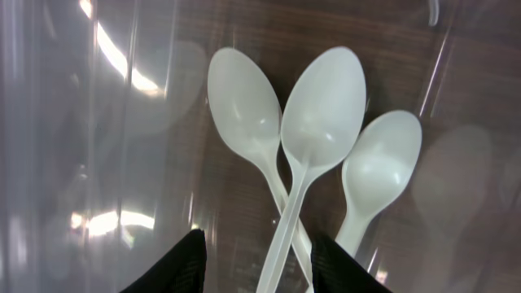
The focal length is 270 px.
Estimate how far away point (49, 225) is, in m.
0.193
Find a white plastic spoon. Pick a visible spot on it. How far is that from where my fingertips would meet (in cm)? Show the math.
Where the fingertips would meet: at (257, 242), depth: about 9.5 cm
White plastic spoon: at (380, 161), depth: about 13.5 cm
Ahead = object depth - fingertip depth = 13.5 - 9.5 = 4.0 cm
Right of the fingertips: about 6.3 cm
Down from the fingertips: about -2.7 cm
Total distance = sqrt(ahead^2 + right^2 + down^2) = sqrt(4.0^2 + 6.3^2 + (-2.7)^2) = 7.9 cm
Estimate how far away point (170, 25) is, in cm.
15.1
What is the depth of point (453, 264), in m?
0.149
